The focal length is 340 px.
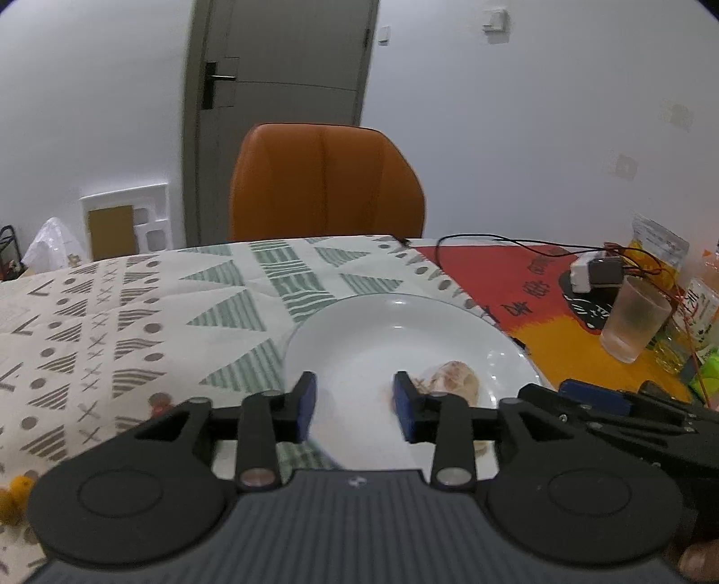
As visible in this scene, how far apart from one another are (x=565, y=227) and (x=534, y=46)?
54.0 cm

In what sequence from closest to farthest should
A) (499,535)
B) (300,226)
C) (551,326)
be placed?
1. (499,535)
2. (551,326)
3. (300,226)

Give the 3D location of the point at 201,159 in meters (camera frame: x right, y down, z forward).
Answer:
(-0.726, -0.661, 1.349)

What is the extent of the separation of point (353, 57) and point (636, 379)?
5.698 ft

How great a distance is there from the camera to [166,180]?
1.322 m

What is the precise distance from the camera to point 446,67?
973mm

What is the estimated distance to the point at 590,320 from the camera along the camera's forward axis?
43.2 cm

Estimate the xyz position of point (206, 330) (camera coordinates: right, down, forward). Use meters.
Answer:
(-0.141, 0.028, 0.292)

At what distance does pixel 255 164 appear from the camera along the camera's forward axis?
1.970ft

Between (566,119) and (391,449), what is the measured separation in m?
0.881

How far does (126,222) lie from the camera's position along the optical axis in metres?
1.274

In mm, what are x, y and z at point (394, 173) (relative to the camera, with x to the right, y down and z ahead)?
(92, -310, 772)

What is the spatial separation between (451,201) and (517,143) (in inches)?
13.90

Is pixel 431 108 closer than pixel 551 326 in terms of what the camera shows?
No

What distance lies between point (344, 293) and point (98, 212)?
1.495 meters

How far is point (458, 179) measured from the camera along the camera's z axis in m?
1.072

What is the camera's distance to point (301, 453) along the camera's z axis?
207 mm

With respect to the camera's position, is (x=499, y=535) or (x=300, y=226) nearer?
(x=499, y=535)

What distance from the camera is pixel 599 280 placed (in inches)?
18.63

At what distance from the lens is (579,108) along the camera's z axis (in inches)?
23.55

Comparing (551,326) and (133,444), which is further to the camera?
(551,326)

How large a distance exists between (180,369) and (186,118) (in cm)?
144.9

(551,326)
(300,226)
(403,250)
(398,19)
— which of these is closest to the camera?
(551,326)
